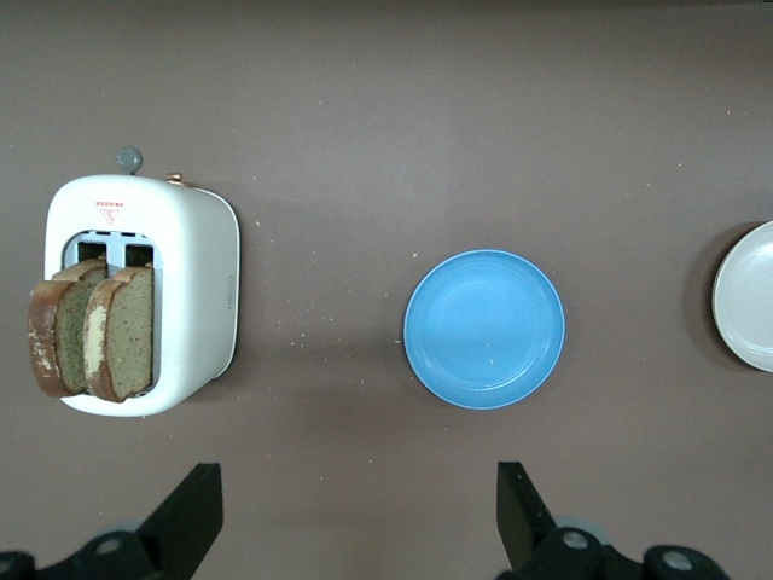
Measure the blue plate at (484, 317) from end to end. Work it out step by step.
Real size ≈ 19.8 cm
Edges: (426, 386), (541, 272)
Size in pixels = √((541 − 426)² + (386 − 272)²) = 162 px
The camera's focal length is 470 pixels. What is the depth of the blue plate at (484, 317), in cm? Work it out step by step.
Depth = focal length × real size / size in pixels = 470 × 19.8 / 162 = 57.4 cm
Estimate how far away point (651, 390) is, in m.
0.611
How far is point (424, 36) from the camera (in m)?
0.556
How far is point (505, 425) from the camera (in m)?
0.610
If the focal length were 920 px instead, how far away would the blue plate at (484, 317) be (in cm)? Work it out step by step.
Depth = focal length × real size / size in pixels = 920 × 19.8 / 162 = 112.4 cm
